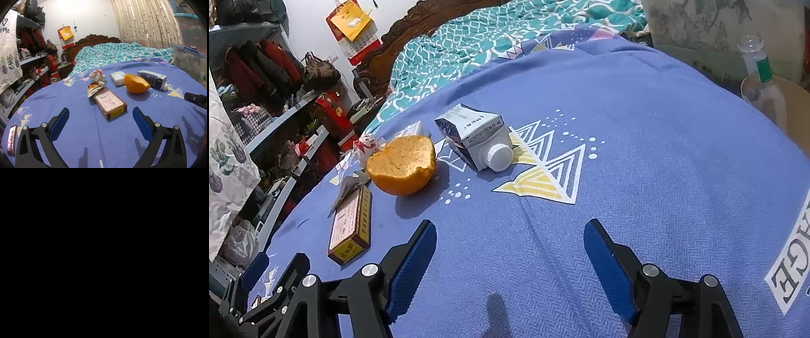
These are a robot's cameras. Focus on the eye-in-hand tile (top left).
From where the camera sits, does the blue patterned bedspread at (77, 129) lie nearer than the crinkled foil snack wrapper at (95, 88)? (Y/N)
Y
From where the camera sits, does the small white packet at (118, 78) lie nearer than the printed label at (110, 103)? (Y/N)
N
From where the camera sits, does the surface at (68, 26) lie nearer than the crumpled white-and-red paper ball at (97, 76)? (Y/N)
N
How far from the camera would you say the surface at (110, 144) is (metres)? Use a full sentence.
The camera is separated from the surface at (110, 144) by 0.13 metres.
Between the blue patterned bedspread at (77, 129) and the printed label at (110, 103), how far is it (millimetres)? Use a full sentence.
The actual distance between the printed label at (110, 103) and the blue patterned bedspread at (77, 129) is close to 106 millimetres.
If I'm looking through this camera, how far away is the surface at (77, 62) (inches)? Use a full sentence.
The surface at (77, 62) lies at roughly 55 inches from the camera.
